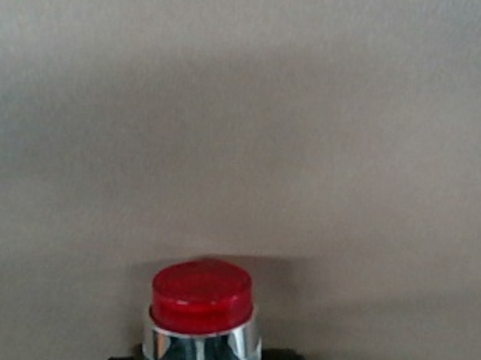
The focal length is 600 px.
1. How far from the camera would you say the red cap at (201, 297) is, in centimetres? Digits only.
13
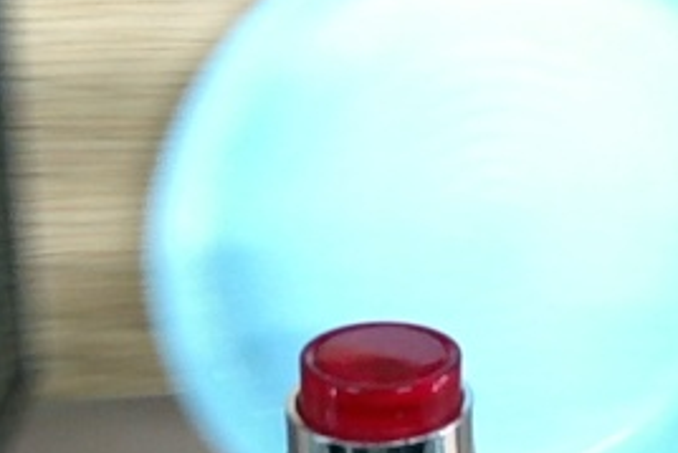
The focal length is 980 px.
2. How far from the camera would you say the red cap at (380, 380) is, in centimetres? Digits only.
13
